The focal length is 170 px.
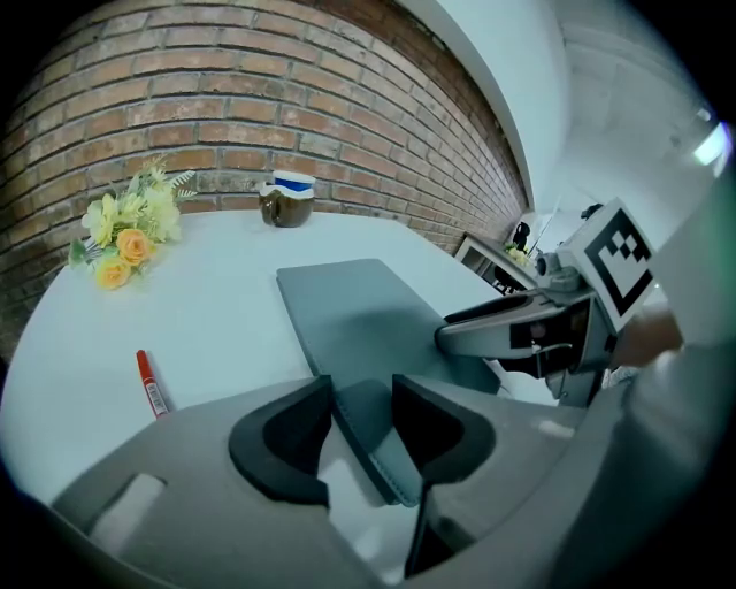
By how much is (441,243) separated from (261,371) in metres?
1.19

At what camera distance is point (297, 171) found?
15.80 inches

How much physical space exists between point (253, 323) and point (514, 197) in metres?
2.31

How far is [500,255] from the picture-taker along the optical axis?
101.1cm

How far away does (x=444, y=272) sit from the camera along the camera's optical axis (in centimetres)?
34.4

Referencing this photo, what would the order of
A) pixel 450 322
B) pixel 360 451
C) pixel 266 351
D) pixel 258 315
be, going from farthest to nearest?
1. pixel 450 322
2. pixel 258 315
3. pixel 266 351
4. pixel 360 451

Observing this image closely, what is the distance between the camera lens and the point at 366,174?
1.685ft

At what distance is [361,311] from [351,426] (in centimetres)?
8.9

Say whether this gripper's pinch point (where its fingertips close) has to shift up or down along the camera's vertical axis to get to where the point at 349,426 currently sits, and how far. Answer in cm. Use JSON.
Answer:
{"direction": "down", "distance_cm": 3.5}

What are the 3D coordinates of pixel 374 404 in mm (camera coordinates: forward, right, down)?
(106, 7, 78)

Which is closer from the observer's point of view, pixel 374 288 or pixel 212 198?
pixel 374 288

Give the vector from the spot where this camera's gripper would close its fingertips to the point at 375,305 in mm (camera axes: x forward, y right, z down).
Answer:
(48, 2, -40)

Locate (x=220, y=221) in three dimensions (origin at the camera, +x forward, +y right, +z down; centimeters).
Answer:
(23.9, -25.0, -12.0)

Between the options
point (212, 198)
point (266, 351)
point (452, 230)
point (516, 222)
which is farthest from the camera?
point (516, 222)

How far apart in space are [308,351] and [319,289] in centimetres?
5.6

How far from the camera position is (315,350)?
0.397 ft

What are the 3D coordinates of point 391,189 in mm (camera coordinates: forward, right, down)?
(605, 104, -387)

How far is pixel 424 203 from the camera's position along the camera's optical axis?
751 mm

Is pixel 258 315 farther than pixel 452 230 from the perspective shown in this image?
No

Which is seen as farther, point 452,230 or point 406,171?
point 452,230

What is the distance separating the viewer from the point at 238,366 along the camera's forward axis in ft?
0.33

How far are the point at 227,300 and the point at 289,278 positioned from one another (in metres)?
0.06

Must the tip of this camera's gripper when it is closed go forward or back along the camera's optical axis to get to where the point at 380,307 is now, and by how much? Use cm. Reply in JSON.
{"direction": "forward", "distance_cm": 4.8}

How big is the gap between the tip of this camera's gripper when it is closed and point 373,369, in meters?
0.01

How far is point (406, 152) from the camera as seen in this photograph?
52.6cm

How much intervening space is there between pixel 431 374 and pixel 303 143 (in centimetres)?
54.8

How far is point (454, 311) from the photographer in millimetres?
240
